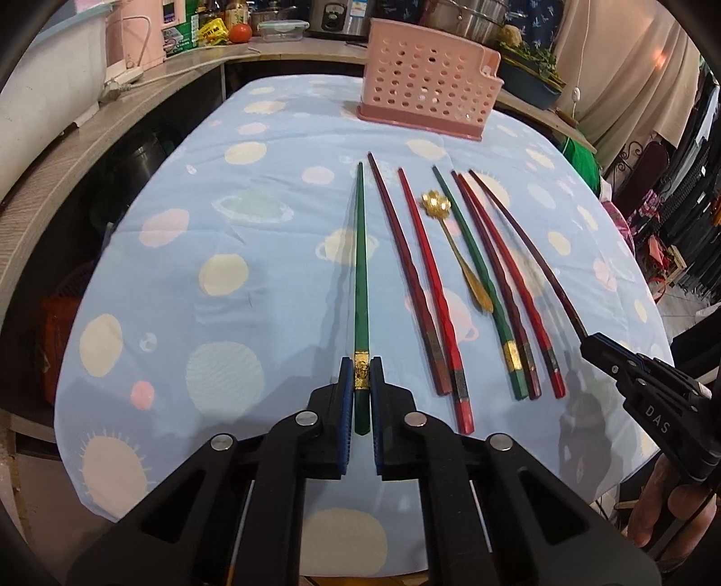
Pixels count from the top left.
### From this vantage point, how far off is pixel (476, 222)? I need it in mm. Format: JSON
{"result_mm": 231}

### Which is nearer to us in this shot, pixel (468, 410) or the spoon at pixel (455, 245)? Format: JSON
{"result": "pixel (468, 410)"}

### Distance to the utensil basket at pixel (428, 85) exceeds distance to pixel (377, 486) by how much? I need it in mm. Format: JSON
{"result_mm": 152}

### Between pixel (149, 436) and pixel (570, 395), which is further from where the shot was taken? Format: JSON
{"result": "pixel (570, 395)"}

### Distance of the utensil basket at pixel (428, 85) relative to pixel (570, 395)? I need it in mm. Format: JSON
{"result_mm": 363}

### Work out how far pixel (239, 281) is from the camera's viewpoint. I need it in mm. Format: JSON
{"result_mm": 167}

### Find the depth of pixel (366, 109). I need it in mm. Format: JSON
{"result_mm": 307}

